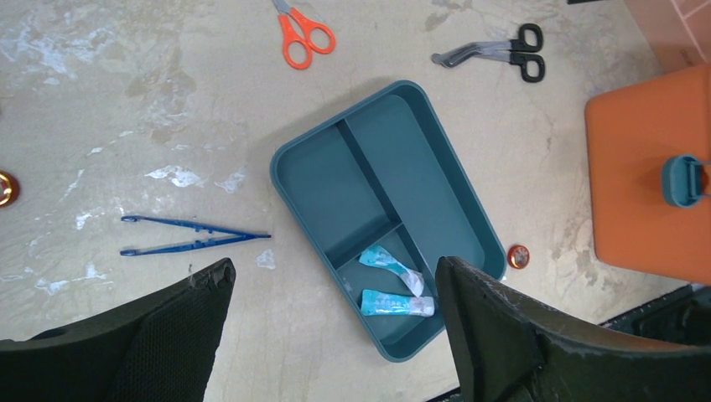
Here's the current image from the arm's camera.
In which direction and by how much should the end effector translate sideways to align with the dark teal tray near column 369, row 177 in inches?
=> Right by 0.6 in.
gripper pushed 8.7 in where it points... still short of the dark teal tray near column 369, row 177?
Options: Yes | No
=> No
